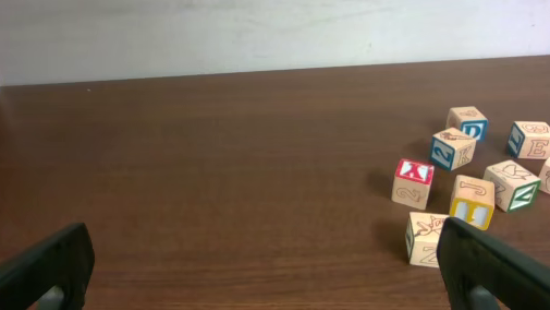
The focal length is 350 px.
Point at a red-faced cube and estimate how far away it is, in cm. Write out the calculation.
Position in the image: (415, 173)
Endpoints: (407, 204), (417, 162)
Size in pixels = √((417 − 407)² + (204 − 162)²) = 43 px
Actual size ≈ 4.1 cm
Depth = focal length × actual size ÷ size in pixels = 350 × 4.1 ÷ 43 = 33.4 cm
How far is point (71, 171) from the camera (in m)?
0.420
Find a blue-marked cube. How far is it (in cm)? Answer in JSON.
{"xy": [466, 118], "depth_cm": 39.7}
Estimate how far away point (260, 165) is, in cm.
40.3
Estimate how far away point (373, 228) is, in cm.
31.4
